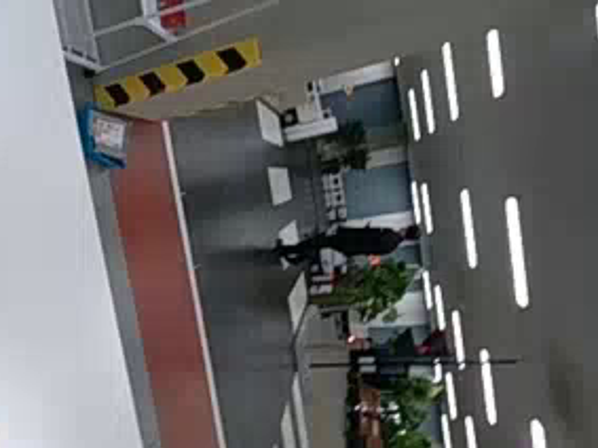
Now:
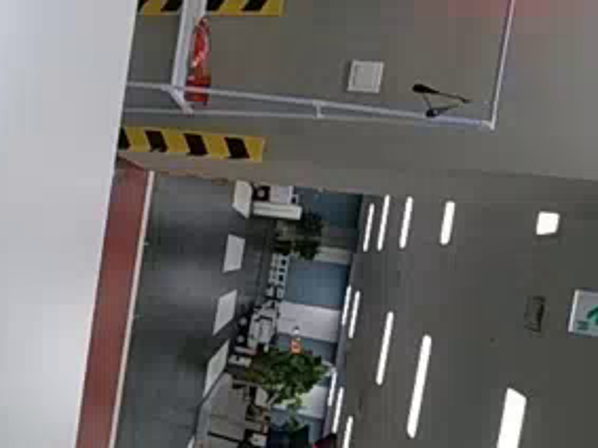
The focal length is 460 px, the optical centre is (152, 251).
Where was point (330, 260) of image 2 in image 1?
[385, 163]
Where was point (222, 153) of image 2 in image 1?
[219, 69]
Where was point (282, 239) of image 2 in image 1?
[326, 159]
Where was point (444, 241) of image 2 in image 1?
[499, 92]
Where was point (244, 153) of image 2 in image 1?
[240, 60]
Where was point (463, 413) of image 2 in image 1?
[575, 262]
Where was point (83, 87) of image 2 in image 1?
out of view
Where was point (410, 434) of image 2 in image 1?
[522, 304]
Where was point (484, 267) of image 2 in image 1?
[552, 101]
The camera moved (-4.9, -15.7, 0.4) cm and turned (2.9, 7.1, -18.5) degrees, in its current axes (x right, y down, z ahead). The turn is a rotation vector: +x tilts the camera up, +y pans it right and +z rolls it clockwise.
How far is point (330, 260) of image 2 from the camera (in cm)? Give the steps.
Match in image 1: (385, 163)
Lens distortion: small
Without the rotation = (385, 163) rotated by (-2.9, -7.1, 18.5) degrees = (328, 256)
Parallax in y = 256 - 260 = -4 px, too small to triangulate
Depth: about 1243.9 cm
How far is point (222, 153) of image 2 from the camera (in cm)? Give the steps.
Match in image 1: (219, 69)
Lens distortion: small
Without the rotation = (219, 69) rotated by (-2.9, -7.1, 18.5) degrees = (210, 118)
Parallax in y = 118 - 153 = -35 px
Pixels from centre = 118 - 251 = -133 px
Depth = (focal length * move down - pixels from centre * move ahead) / parallax = (460 * (-15.7) - (-133) * 0.4) / (-35) = (-7222 - (-53.2)) / (-35) = -7168.8 / (-35) = 204.8 cm
